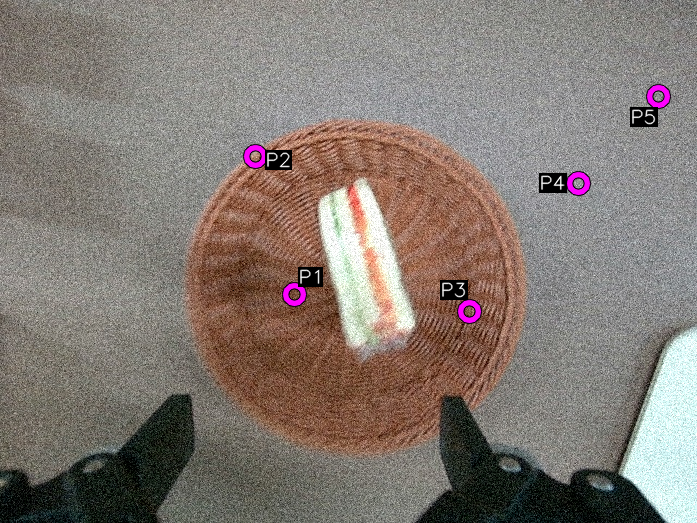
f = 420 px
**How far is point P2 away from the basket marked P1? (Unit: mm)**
134 millimeters

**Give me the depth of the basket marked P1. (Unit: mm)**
406 millimeters

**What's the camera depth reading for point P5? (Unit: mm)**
386 millimeters

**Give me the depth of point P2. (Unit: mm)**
346 millimeters

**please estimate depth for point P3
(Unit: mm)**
400 millimeters

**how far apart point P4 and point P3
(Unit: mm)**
159 millimeters

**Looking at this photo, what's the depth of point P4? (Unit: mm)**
398 millimeters

